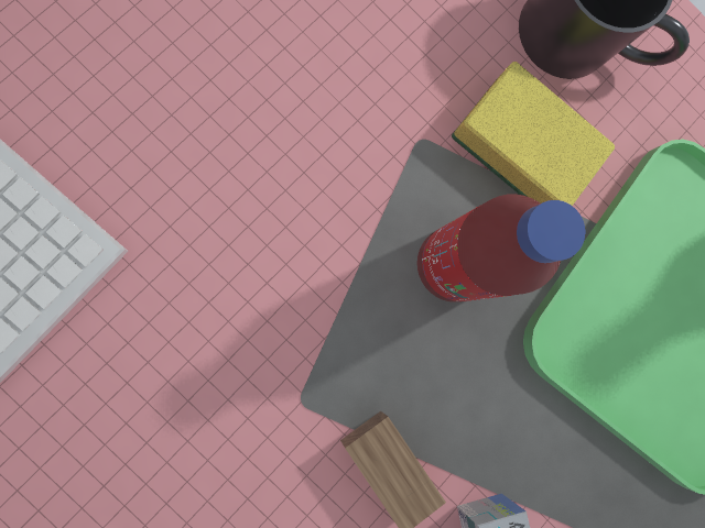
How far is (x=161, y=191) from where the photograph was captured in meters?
0.433

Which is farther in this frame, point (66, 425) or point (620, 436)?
point (620, 436)

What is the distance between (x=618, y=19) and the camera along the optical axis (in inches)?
18.94

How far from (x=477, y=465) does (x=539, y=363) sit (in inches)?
3.47

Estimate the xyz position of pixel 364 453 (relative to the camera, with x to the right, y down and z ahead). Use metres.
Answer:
(0.008, 0.128, 0.406)

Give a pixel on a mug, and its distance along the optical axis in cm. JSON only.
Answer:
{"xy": [590, 41], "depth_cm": 42.7}

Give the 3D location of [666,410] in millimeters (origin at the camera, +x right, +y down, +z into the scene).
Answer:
(243, 114, 465)

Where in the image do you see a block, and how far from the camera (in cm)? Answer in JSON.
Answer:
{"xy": [392, 471], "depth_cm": 40.7}

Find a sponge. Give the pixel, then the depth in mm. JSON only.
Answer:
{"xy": [533, 139], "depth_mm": 440}

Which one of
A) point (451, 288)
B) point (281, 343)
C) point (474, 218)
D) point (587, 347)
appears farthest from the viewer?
point (587, 347)

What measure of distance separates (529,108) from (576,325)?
168 mm

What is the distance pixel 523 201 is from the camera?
1.084 feet

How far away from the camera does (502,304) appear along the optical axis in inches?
18.07

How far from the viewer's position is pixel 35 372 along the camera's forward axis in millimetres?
409

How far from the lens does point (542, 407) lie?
45.5 centimetres

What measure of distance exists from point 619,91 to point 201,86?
0.334 metres

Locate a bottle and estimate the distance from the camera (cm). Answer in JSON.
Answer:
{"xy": [500, 249], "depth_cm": 32.0}

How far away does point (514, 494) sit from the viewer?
445mm

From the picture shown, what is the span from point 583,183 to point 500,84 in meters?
0.095

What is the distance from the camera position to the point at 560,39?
1.450 ft

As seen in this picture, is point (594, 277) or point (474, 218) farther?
point (594, 277)
